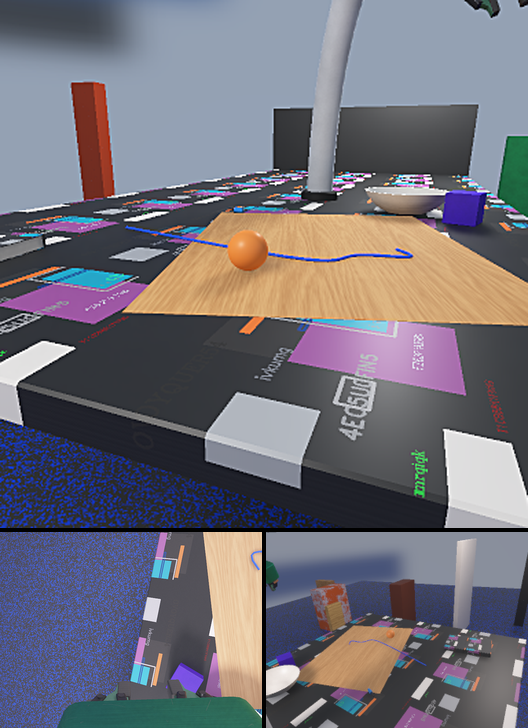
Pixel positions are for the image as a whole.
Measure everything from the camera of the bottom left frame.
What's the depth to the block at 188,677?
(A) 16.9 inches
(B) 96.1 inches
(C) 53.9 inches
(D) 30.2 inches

A

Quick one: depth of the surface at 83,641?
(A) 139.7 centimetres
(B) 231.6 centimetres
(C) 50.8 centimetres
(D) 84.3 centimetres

A

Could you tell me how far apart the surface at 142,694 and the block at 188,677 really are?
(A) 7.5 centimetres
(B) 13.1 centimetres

B

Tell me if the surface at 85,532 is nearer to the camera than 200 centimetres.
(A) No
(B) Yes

B

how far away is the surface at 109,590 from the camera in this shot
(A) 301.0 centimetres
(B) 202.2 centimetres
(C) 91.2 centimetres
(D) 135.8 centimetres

D

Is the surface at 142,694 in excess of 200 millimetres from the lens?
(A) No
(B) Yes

B

